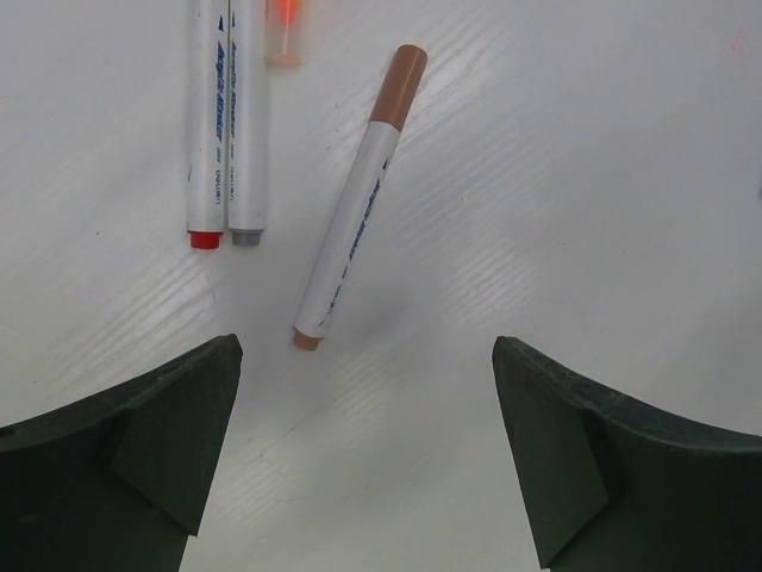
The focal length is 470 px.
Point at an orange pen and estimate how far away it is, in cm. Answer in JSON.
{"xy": [279, 44], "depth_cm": 16.5}
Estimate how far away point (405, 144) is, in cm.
18.6
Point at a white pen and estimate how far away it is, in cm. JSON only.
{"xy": [406, 72], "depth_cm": 17.4}
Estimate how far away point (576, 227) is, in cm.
20.4
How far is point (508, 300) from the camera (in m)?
0.205
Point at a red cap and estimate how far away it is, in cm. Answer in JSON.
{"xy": [205, 241], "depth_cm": 17.2}
